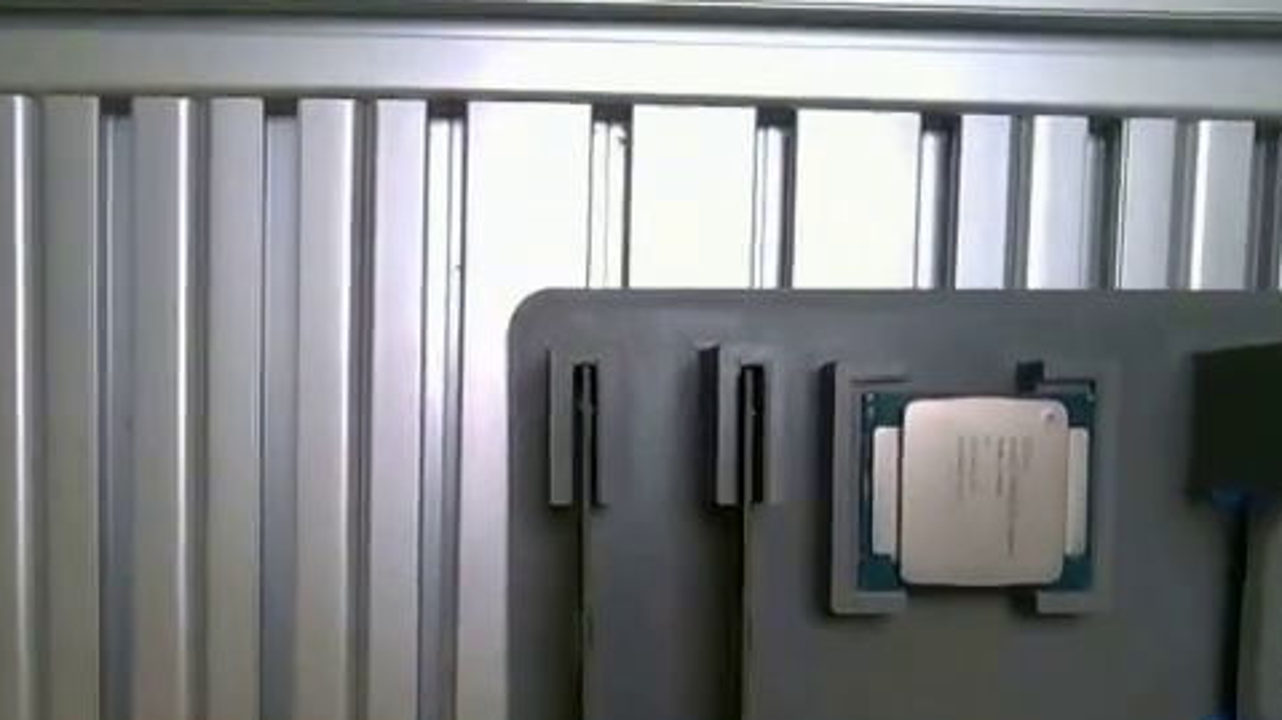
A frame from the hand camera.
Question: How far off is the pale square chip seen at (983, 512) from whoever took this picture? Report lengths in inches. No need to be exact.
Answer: Looks like 9 in.

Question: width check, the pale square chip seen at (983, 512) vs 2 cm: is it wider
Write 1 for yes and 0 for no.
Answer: 1

